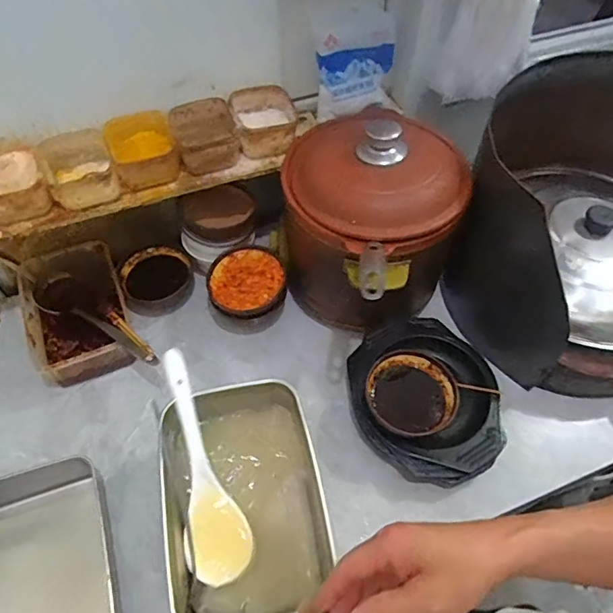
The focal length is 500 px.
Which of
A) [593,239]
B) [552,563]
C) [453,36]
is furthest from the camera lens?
[593,239]

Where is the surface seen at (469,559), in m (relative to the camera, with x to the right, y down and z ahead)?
(0.123, 0.191, 0.374)

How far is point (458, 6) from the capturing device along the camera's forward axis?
1.926ft

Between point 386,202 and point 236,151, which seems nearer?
point 386,202

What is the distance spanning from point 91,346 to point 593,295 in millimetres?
692

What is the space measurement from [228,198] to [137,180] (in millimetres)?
162

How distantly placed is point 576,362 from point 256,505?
449 millimetres

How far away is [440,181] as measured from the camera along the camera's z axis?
57.1 centimetres

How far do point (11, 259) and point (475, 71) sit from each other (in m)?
0.711

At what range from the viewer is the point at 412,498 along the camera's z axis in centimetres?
62.4

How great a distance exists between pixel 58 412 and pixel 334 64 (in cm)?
60.7

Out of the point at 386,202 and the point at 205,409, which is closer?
the point at 386,202

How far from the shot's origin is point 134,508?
0.626 metres

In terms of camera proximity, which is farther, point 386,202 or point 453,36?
point 453,36

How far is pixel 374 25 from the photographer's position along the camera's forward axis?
63.8 cm

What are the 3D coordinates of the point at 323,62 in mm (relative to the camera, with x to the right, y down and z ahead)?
(22, -324, 658)

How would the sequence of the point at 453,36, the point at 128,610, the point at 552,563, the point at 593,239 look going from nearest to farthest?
the point at 552,563 < the point at 128,610 < the point at 453,36 < the point at 593,239

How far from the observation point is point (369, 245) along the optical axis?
0.547m

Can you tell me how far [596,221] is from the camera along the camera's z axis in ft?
2.240

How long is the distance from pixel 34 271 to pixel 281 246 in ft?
1.256

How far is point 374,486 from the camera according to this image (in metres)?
0.635

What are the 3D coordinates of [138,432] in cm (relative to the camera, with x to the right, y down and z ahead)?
(-23.0, 17.2, 67.8)

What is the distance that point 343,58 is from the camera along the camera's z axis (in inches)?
25.88
